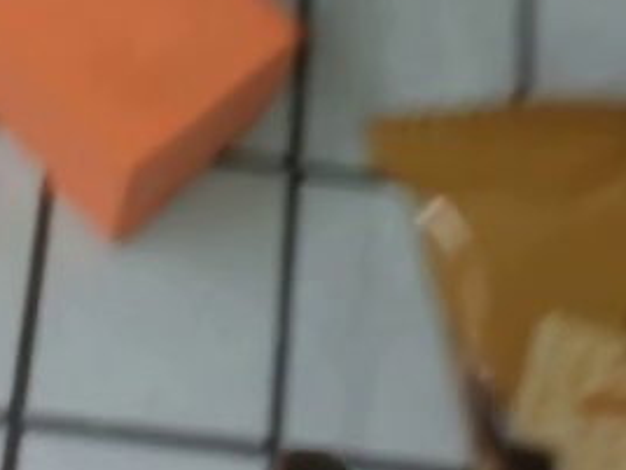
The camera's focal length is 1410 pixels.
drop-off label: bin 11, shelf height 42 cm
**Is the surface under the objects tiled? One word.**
Yes

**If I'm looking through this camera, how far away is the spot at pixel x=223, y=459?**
The camera is 212 millimetres from the spot at pixel x=223, y=459.

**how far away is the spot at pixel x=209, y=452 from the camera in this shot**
About 212 millimetres.

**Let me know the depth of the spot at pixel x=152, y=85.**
192 millimetres from the camera.

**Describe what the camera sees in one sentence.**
A blurry close-up of an orange block and a shiny golden-brown packet on pale tiles with dark grout lines.

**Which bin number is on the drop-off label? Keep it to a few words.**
Bin 11

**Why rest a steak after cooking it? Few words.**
So it keeps its juices.

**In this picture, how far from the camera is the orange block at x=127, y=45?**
Maybe 194 millimetres.

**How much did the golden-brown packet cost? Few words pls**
Can't tell from the photo.

